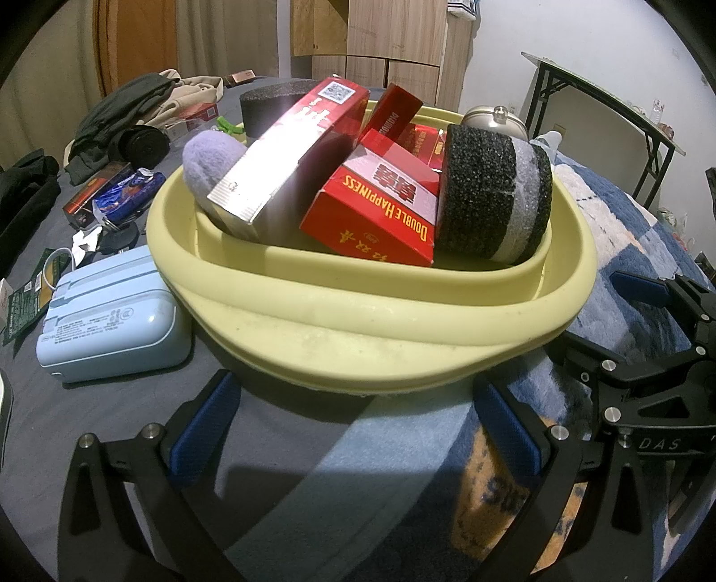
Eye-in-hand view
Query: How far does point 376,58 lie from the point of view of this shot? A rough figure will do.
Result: 133 cm
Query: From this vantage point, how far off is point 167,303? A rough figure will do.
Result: 10 cm
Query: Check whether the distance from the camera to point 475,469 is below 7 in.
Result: Yes
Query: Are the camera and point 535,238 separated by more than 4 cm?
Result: Yes
